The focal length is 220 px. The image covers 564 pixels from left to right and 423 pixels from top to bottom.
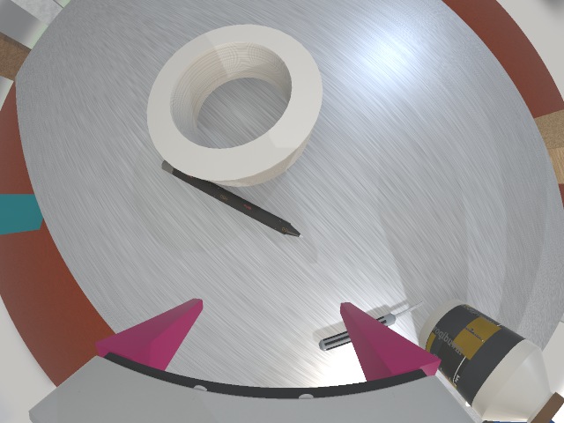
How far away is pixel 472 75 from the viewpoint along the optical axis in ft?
0.50

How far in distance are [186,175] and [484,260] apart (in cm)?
30.4

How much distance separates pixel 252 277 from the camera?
0.17 m

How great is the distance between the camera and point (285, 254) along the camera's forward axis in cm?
16.4

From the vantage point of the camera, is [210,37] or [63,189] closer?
[210,37]

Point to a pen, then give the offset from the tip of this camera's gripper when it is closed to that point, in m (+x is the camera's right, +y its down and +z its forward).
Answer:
(234,202), offset (-0.025, -0.072, 0.014)

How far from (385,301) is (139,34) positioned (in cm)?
38.1

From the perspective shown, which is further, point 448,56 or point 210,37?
point 448,56

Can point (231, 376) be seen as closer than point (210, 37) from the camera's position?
No

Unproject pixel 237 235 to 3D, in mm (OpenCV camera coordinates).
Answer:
(-34, 18, 164)

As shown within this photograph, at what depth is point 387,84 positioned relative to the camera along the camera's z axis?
157mm

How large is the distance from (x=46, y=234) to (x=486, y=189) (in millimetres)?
2489

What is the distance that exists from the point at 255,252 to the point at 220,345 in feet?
0.32

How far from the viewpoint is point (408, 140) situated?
0.522ft

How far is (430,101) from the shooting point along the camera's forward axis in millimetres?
157

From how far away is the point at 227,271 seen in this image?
0.543 ft

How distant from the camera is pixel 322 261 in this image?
0.16m

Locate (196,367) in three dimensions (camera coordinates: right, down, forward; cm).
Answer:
(-8.7, 15.8, 17.1)

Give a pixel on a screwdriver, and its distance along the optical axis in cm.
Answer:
(345, 337), 15.6 cm
